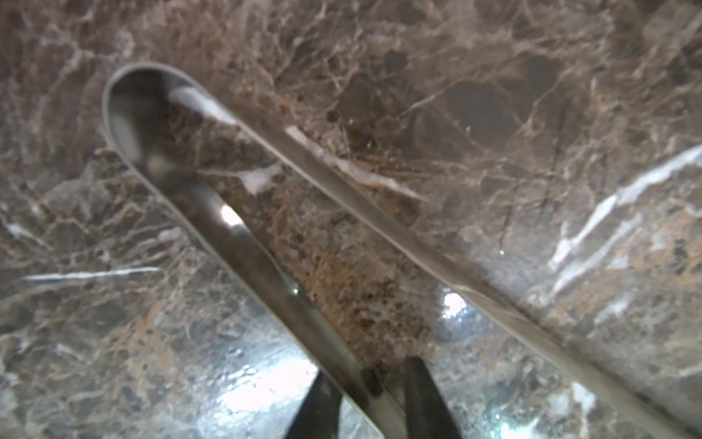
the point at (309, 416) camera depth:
0.07 m
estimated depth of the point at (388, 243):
0.09 m
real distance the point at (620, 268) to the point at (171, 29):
0.15 m
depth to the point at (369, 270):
0.09 m
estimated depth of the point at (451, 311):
0.09 m
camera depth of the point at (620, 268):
0.09 m
